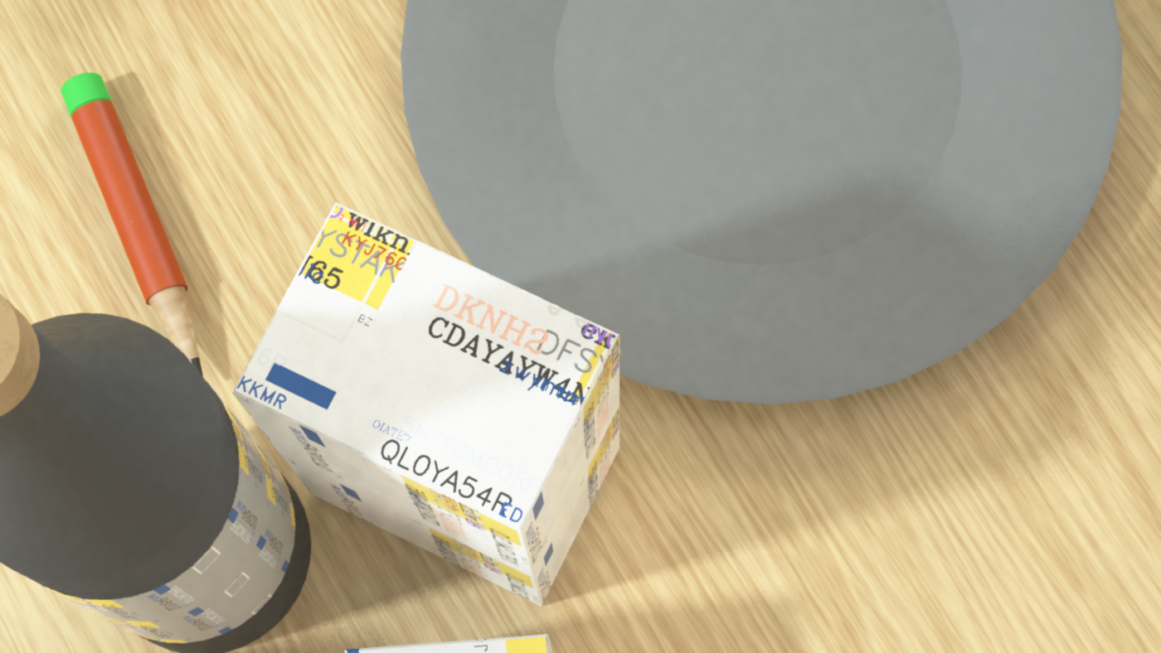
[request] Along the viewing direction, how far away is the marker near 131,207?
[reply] 78.1 centimetres.
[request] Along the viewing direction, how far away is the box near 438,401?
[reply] 60.8 centimetres.
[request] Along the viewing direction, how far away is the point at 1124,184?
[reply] 79.4 centimetres.
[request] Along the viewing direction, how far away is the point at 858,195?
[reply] 79.0 centimetres.
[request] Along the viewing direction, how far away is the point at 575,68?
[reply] 80.5 centimetres.
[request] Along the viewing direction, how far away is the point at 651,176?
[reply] 79.3 centimetres.
